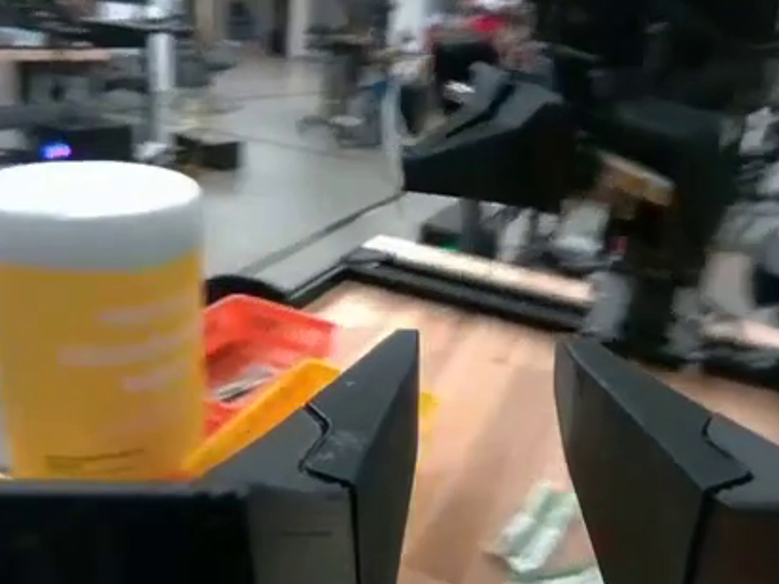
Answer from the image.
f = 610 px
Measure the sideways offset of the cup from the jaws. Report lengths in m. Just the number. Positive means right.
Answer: -0.176
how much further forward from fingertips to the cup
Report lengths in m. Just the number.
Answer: 0.171
